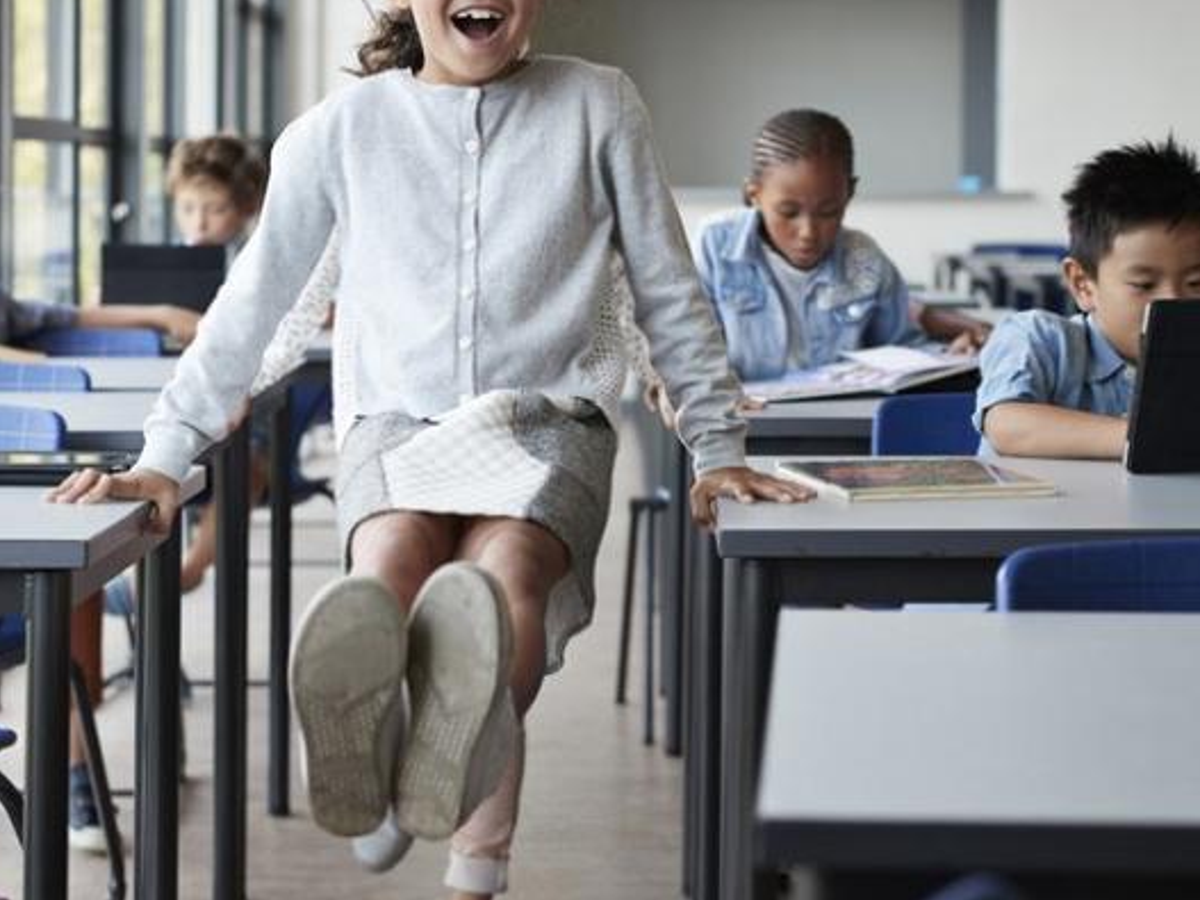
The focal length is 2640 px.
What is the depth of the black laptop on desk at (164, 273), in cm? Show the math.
Edges: (100, 273), (224, 280)
Real size ≈ 26.7 cm
Size in the image = √((224 − 100)² + (280 − 273)²) = 124 px
Distance from the camera = focal length × real size ÷ size in the image = 2640 × 26.7 ÷ 124 = 568.5 cm
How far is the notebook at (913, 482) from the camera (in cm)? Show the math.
Edges: (781, 478), (1038, 478)
Real size ≈ 25.2 cm
Size in the image = 1038 − 781 = 257 px
Distance from the camera = focal length × real size ÷ size in the image = 2640 × 25.2 ÷ 257 = 258.9 cm
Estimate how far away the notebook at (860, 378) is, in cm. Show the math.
Edges: (745, 385), (976, 366)
Real size ≈ 32.6 cm
Size in the image = √((976 − 745)² + (385 − 366)²) = 232 px
Distance from the camera = focal length × real size ÷ size in the image = 2640 × 32.6 ÷ 232 = 371.0 cm
